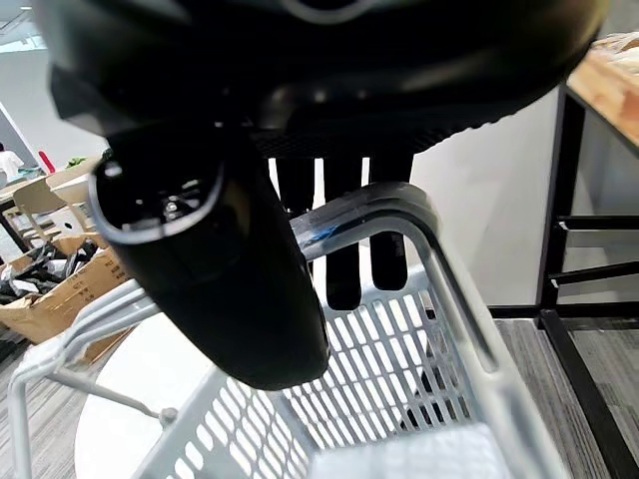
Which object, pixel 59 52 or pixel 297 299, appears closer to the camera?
pixel 59 52

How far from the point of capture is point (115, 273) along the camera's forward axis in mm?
1441

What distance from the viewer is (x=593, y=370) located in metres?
0.783

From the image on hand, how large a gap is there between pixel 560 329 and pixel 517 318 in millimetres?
120

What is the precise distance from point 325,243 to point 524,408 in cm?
8.0

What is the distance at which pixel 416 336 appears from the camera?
11.44 inches

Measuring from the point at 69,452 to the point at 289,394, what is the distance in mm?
1302

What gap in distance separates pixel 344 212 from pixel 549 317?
3.562 ft

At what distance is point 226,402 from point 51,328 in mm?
1350

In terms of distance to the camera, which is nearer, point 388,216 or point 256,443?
point 388,216

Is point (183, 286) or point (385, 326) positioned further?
point (385, 326)

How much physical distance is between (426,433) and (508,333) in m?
0.817

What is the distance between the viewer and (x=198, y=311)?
0.204 ft

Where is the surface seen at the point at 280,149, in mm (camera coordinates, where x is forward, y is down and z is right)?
(74, -25, -9)

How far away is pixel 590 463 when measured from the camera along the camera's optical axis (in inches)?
24.51

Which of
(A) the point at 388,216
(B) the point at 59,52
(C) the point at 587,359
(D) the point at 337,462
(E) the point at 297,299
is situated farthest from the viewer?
(C) the point at 587,359

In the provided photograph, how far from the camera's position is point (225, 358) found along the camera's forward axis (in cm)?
7.4

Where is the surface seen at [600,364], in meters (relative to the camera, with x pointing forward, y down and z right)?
(0.789, 0.307, 0.748)

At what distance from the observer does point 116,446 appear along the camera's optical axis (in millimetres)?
582

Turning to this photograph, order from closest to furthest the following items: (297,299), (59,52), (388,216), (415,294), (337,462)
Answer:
(59,52) < (297,299) < (388,216) < (415,294) < (337,462)

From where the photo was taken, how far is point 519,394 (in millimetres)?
94

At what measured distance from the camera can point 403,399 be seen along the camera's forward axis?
0.333m

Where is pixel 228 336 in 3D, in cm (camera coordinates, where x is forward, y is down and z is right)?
(6.9, 2.0, -2.1)
